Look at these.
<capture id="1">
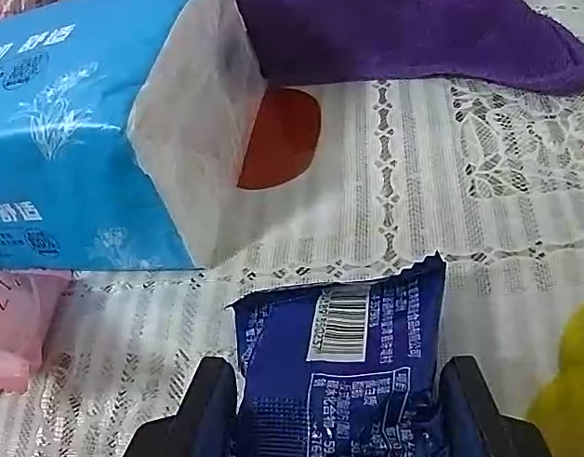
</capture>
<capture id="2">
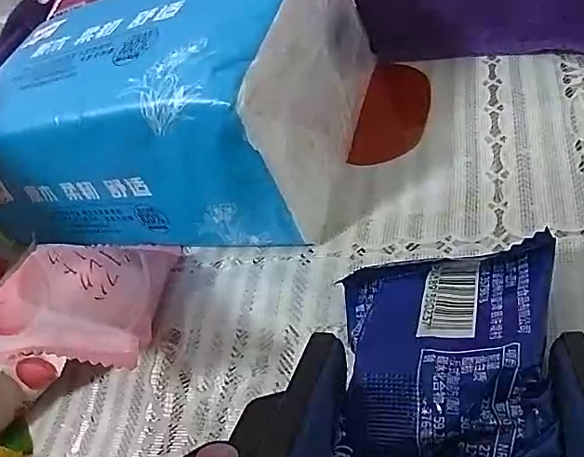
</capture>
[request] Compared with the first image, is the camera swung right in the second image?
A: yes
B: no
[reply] B: no
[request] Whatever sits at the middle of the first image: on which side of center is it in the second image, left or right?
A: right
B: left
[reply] A: right
